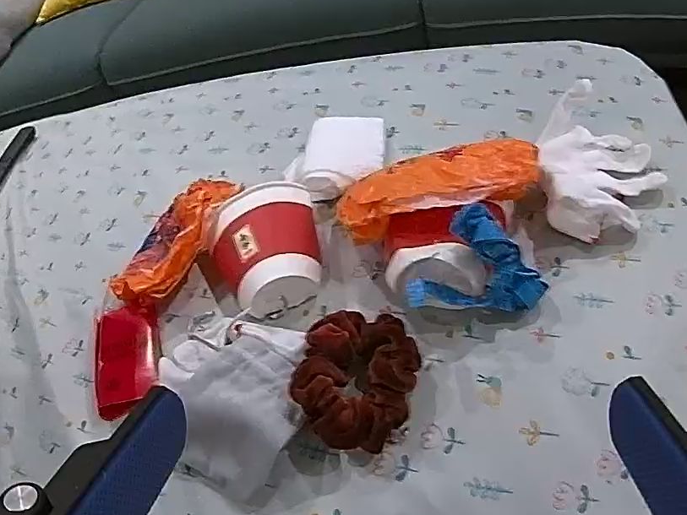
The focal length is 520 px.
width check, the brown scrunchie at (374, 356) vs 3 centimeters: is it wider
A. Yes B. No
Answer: A
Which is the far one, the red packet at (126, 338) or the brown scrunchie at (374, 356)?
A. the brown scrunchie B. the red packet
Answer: B
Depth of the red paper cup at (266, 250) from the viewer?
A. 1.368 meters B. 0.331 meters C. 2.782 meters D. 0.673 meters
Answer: B
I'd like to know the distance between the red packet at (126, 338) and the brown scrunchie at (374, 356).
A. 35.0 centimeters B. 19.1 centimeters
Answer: B
